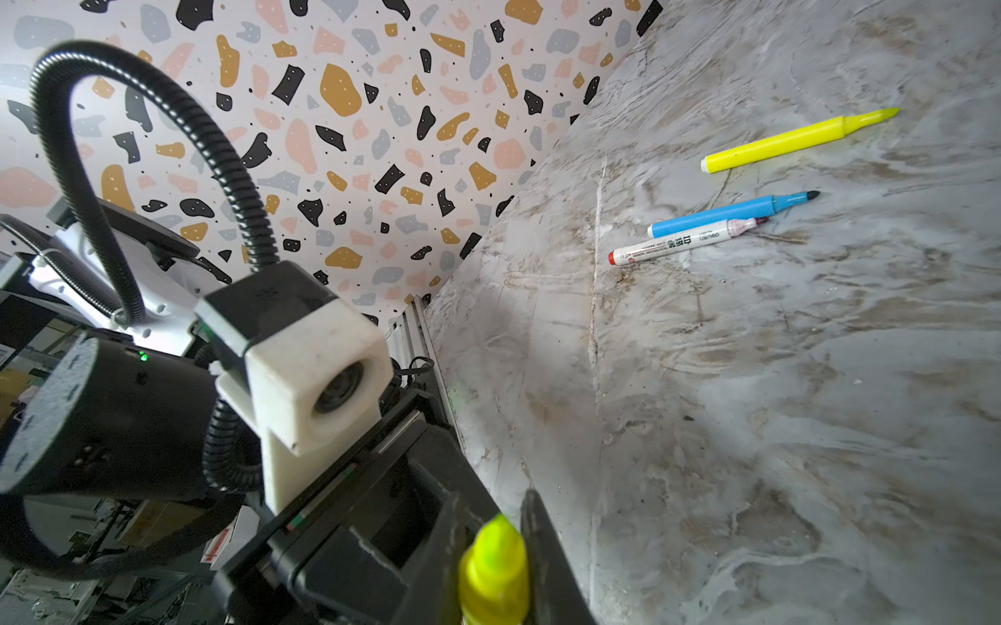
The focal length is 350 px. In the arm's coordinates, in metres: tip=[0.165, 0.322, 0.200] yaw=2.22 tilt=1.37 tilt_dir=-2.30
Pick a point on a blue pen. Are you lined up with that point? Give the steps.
Blue pen: at (731, 214)
Where the gripper would land if lowered straight down: (722, 611)
Offset right in the image ≈ 0.121 m
Offset up in the image ≈ 0.222 m
Image right, in the arm's axes = (cos(yaw), sin(yaw)) = (cos(2.22), sin(2.22)) = (-0.605, 0.797)
Image up, in the arm's axes = (-sin(yaw), cos(yaw)) = (-0.797, -0.605)
Move = offset right × image right + offset up × image up = 0.121 × (-0.605, 0.797) + 0.222 × (-0.797, -0.605) = (-0.250, -0.038) m
Target = tip + move = (0.165, 0.322) + (-0.250, -0.038) = (-0.085, 0.284) m
Length of the move = √((-0.250)² + (-0.038)²) = 0.253 m
Lined up (within 0.02 m)? 0.253 ≥ 0.02, so no
